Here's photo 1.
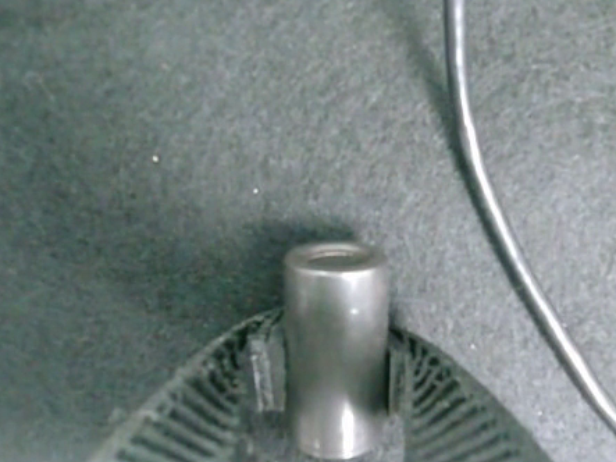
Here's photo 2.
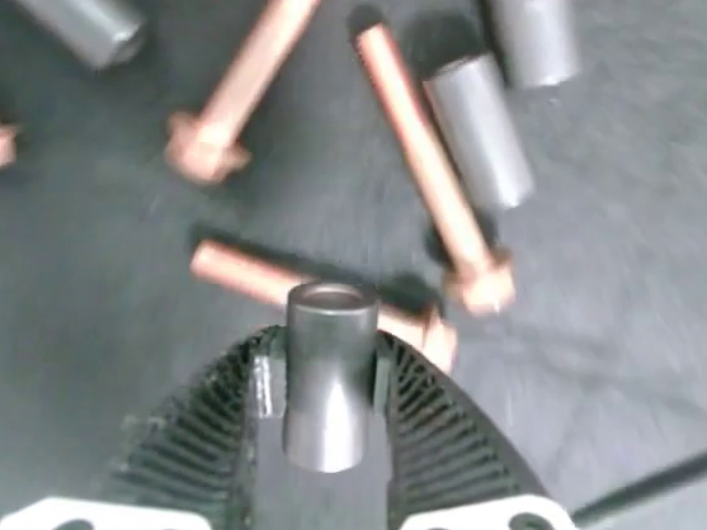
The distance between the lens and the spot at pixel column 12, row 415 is 8.0 inches.
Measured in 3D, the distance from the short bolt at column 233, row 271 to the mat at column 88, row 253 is 1.9 inches.
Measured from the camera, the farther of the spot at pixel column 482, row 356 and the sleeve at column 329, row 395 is the spot at pixel column 482, row 356.
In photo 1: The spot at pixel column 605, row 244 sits 4.7 inches from the camera.
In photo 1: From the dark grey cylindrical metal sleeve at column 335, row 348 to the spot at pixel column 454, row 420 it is 1.0 inches.
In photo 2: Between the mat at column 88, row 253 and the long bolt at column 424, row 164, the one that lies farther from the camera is the mat.
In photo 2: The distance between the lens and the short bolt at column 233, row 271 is 6.5 inches.
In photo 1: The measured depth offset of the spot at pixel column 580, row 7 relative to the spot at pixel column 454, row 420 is 0.9 inches.
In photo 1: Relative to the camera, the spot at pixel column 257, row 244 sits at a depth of 5.0 inches.
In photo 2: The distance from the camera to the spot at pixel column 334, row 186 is 6.5 inches.
